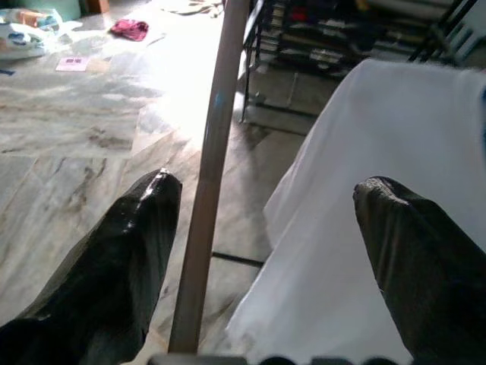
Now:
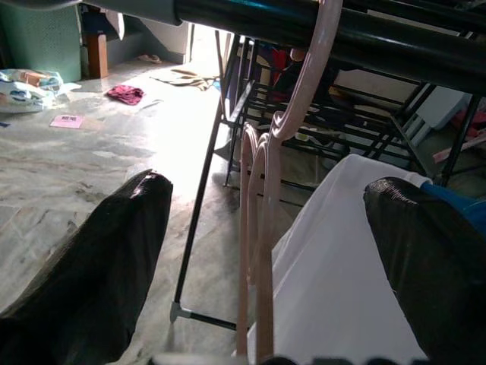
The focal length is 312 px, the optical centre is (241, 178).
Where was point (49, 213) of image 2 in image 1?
[66, 161]
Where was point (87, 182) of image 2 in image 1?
[100, 127]
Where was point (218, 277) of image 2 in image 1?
[238, 216]
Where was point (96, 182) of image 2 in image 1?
[109, 127]
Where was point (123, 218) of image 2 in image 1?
on the gripper
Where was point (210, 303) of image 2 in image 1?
[232, 241]
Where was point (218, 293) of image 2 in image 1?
[239, 231]
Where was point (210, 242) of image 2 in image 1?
[229, 181]
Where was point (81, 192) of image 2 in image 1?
[95, 137]
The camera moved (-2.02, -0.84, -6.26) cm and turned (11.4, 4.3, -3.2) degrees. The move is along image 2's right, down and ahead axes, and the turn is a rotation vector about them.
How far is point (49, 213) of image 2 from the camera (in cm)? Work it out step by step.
Match in image 1: (66, 161)
Lens distortion: small
Corrected for the turn = (66, 161) rotated by (-11.4, -4.3, 3.2) degrees = (32, 213)
Shift in x = 32 - 49 = -17 px
Pixels from centre = 32 - 241 = -209 px
Depth = (focal length × move right - pixels from centre × move ahead) / shift = (312 × (-2.02) - (-209) × (-6.26)) / (-17) = (-630.24 - 1308.34) / (-17) = -1938.58 / (-17) = 114.0 cm
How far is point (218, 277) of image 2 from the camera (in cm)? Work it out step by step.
Match in image 1: (238, 216)
Lens distortion: small
Corrected for the turn = (238, 216) rotated by (-11.4, -4.3, 3.2) degrees = (210, 281)
Shift in x = 210 - 218 = -8 px, too small to triangulate
Depth ≈ 106.8 cm
